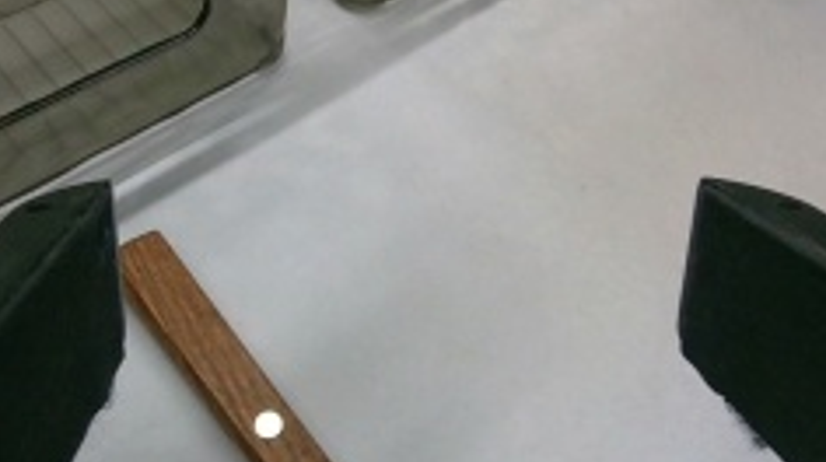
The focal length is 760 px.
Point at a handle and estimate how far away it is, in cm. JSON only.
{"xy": [197, 334], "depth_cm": 18.3}
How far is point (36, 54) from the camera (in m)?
0.244
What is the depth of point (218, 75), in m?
0.234
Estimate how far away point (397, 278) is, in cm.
20.8
